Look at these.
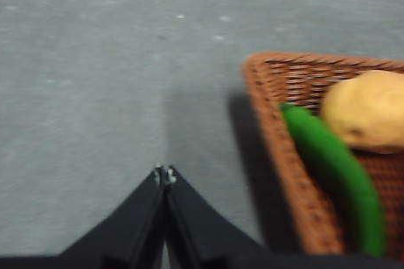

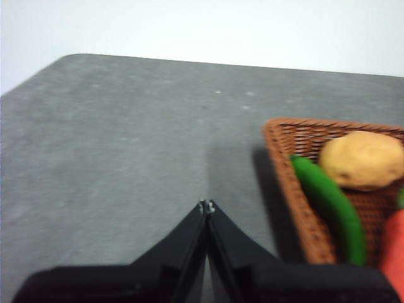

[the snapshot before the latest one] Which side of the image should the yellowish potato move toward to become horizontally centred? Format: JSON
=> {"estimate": "left"}
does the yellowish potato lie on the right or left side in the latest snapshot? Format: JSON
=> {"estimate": "right"}
